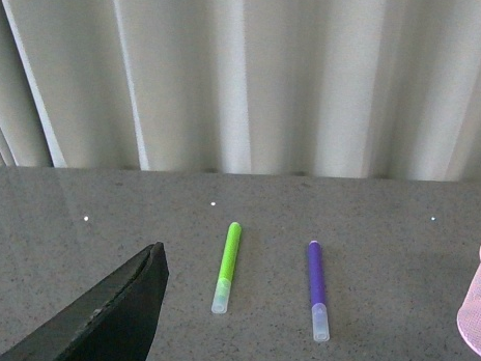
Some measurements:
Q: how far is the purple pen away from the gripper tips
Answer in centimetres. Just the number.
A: 34.3
